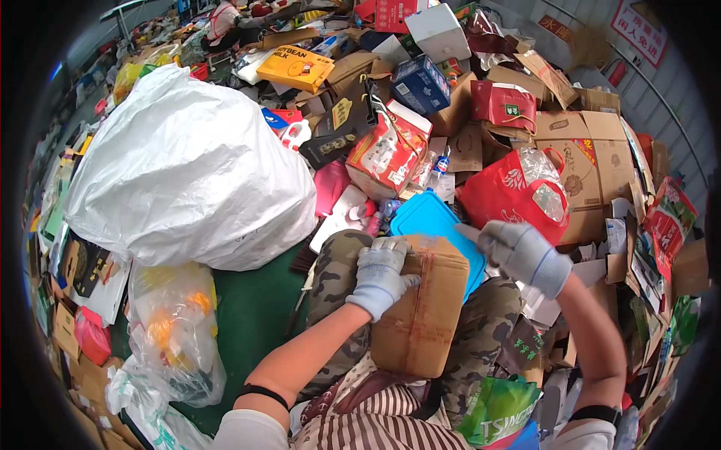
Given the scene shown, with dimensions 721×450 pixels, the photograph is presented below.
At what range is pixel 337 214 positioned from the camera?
0.91 meters

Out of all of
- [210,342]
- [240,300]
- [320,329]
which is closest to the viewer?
[320,329]

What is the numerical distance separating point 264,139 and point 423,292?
1.667 ft

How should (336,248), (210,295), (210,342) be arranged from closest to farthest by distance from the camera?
(336,248)
(210,342)
(210,295)

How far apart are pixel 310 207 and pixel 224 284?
47.7 cm

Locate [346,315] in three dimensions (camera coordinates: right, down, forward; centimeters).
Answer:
(-4.2, 13.3, 32.9)

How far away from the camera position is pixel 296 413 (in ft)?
1.03

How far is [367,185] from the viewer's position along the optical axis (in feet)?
2.83

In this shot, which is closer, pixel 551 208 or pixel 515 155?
pixel 551 208

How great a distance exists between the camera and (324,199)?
943mm

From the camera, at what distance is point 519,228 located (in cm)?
24.2

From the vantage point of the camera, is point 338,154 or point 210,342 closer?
point 210,342

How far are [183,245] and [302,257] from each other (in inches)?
19.92

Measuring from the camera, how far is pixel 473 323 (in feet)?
1.40

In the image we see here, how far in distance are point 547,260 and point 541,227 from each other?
60.0 centimetres

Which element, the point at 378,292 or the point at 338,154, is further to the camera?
the point at 338,154

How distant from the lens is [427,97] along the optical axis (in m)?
0.88

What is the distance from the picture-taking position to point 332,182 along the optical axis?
987mm

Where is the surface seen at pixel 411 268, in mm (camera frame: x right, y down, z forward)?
(64, 71, 396)

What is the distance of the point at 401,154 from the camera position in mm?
839

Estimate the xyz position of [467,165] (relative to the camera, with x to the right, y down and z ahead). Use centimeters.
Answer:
(42.8, -28.9, 97.9)

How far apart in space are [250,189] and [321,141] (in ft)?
1.64

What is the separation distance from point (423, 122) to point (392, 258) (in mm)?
749
